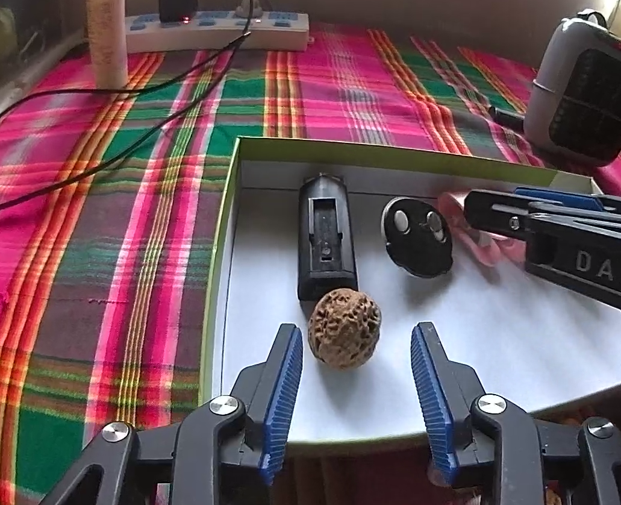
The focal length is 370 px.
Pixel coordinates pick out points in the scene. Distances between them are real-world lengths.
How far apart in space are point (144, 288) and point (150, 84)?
0.22 m

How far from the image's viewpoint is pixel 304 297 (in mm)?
161

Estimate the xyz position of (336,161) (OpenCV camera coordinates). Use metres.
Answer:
(0.014, -0.049, 0.196)

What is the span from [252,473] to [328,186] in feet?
0.46

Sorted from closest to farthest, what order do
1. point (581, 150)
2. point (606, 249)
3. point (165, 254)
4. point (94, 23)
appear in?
point (606, 249) < point (165, 254) < point (94, 23) < point (581, 150)

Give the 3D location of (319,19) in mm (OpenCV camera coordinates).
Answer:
(4, -340, 468)

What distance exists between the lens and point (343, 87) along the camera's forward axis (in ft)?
1.00

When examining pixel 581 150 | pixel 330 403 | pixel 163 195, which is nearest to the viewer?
pixel 330 403

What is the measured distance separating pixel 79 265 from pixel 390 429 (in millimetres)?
165

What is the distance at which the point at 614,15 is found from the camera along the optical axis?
0.40 metres

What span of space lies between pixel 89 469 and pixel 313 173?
17.6cm

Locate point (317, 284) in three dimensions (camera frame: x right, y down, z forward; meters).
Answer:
(0.003, 0.013, 0.154)

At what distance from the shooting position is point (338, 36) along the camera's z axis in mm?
405

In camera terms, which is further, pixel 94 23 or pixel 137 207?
pixel 94 23

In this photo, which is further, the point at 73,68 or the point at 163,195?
the point at 73,68

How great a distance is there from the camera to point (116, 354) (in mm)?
141

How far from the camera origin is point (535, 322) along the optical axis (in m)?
0.17

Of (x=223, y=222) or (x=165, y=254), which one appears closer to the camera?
(x=223, y=222)

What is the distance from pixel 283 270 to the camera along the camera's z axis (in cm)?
17.5

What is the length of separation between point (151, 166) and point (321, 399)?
17.0cm

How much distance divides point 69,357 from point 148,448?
0.10 m

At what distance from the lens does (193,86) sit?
0.939 ft

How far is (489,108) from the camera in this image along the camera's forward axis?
32.4 cm
